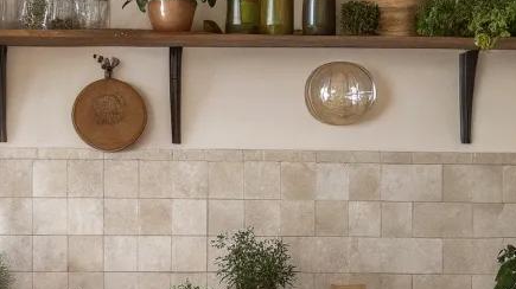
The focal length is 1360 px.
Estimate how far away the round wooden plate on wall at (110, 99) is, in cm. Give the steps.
Edges: (112, 57), (112, 153)
True size ~ 32.6 cm
Size in the image = 153 - 57 = 96 px
Distance = focal length * true size / size in the image = 1360 * 32.6 / 96 = 461.8 cm
